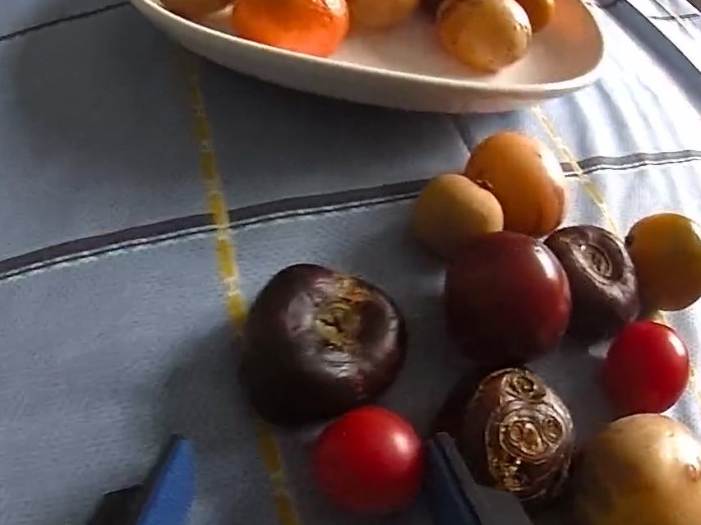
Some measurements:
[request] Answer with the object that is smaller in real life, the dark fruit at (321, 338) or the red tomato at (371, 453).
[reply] the red tomato
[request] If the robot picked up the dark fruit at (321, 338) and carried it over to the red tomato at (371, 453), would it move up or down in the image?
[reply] down
